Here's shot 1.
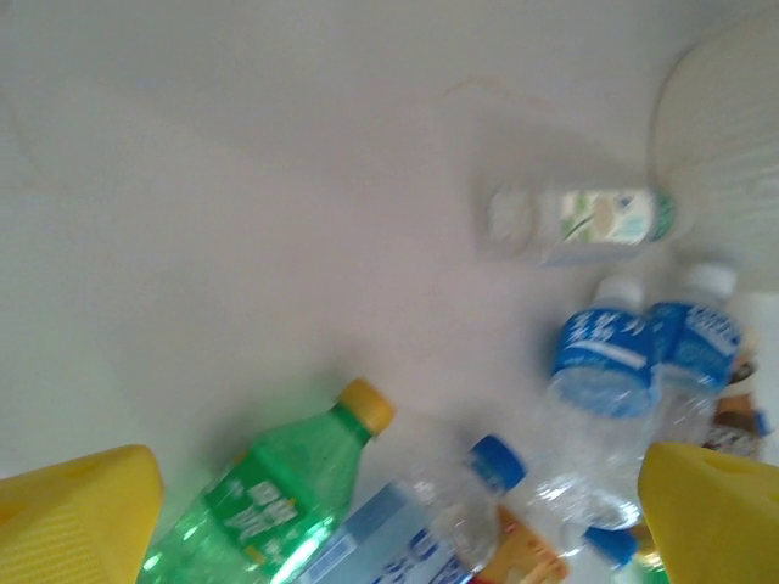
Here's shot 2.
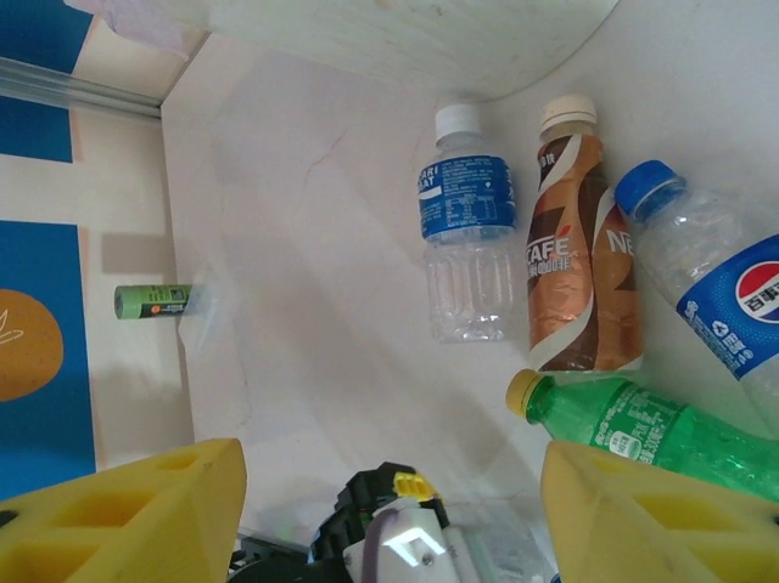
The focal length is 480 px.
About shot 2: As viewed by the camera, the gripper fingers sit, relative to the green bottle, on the left.
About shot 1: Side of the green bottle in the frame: left.
